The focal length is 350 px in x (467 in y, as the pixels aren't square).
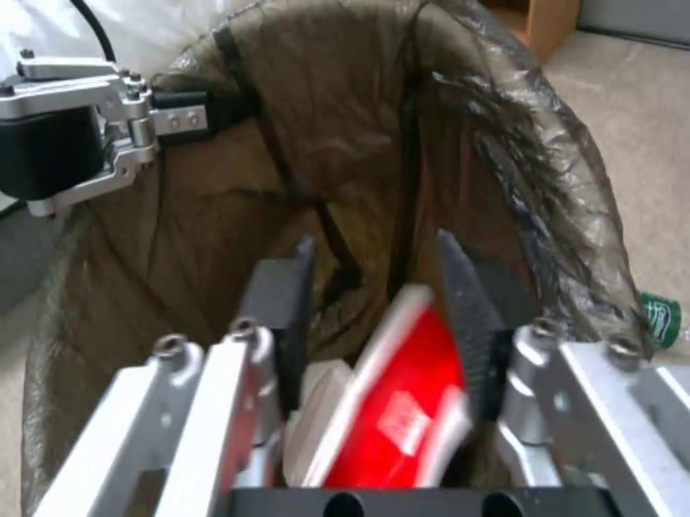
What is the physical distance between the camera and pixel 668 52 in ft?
3.279

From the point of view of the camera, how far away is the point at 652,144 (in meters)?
0.804

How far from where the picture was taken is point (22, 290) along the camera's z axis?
85.8 centimetres

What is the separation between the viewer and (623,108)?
89.9 centimetres

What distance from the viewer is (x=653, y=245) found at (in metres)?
0.652

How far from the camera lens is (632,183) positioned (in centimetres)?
74.7

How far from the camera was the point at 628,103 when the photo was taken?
0.906 meters

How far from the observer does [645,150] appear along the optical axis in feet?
2.611

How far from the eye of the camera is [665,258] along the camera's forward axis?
2.074 feet
